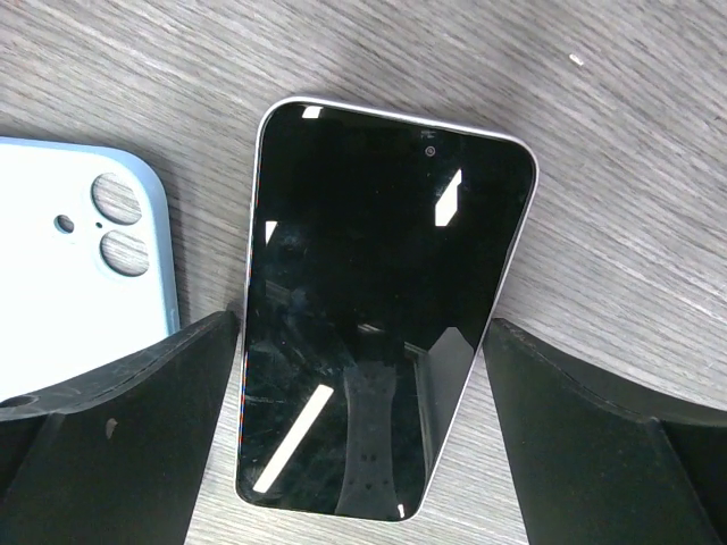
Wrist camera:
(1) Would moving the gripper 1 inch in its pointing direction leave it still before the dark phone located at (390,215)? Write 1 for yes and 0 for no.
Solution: 0
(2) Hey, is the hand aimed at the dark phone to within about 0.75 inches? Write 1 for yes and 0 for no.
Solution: 0
